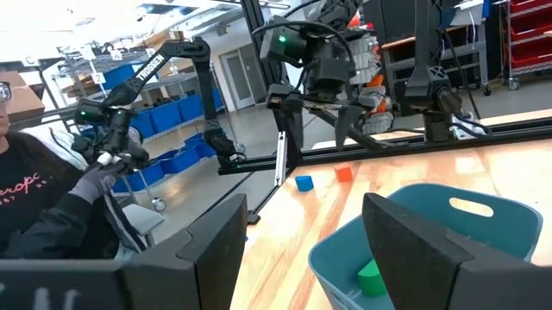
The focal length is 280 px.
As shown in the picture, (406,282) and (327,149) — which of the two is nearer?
(406,282)

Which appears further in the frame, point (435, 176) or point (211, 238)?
point (435, 176)

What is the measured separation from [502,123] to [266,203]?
1.769 ft

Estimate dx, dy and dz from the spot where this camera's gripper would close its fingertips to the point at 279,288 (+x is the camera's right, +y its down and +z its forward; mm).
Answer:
(-7, 154, 255)

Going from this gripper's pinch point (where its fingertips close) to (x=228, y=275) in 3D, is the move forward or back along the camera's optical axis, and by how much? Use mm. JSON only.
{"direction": "back", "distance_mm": 29}

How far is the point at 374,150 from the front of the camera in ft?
2.16

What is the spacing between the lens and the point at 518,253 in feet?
0.90

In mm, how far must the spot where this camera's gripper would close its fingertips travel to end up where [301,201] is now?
468

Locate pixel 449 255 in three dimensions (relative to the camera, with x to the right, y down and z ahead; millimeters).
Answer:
(37, 21, 60)

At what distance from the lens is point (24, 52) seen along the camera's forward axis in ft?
8.20

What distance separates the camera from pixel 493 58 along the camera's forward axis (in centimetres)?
313.0

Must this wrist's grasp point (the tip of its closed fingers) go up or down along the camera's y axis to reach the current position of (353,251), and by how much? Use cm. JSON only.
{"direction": "down", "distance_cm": 9.1}

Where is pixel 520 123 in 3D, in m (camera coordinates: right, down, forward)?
(0.499, -0.069, 0.568)

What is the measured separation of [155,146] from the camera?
341.2 cm

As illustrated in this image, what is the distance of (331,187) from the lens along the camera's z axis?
0.59m

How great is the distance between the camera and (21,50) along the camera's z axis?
250.8 centimetres

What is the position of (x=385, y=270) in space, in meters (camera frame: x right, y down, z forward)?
(0.034, 0.036, 0.087)

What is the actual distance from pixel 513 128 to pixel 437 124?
0.457ft

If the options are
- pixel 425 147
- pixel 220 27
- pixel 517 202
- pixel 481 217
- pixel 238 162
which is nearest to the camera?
pixel 517 202

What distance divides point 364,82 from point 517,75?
1.87m

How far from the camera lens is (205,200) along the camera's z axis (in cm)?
300.2

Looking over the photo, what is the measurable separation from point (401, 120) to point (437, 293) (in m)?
3.50

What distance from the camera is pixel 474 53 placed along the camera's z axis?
3.12 metres

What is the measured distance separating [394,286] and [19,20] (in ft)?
12.73

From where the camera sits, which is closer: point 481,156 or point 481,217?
point 481,217

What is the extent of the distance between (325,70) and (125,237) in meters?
0.54

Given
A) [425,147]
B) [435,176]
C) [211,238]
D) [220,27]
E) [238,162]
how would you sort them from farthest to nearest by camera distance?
[220,27] > [238,162] > [425,147] > [435,176] > [211,238]
